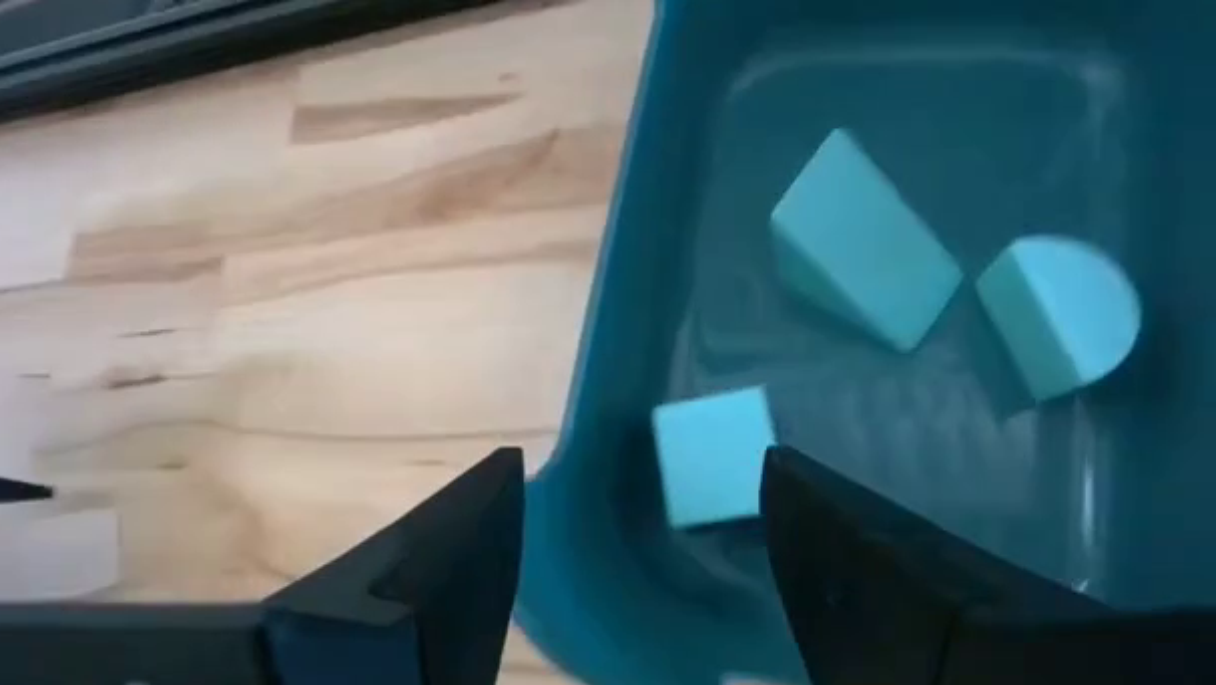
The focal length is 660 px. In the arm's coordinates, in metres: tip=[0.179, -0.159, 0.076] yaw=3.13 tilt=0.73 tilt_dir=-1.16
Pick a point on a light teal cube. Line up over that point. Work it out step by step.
Light teal cube: pixel (715, 430)
Where the gripper would land: (711, 508)
Offset right in the image ≈ 0.002 m
Offset up in the image ≈ 0.020 m
Image right, in the arm's axes = (cos(yaw), sin(yaw)) = (cos(3.13), sin(3.13)) = (-1.000, 0.012)
Image up, in the arm's axes = (-sin(yaw), cos(yaw)) = (-0.012, -1.000)
Move = offset right * image right + offset up * image up = 0.002 * (-1.000, 0.012) + 0.020 * (-0.012, -1.000) = (-0.002, -0.020) m
Goal = tip + move = (0.179, -0.159) + (-0.002, -0.020) = (0.177, -0.179) m
Distance to move = sqrt((-0.002)^2 + (-0.020)^2) = 0.02010 m
Lined up to begin with (within 0.02 m)? 0.02010 >= 0.02, so no
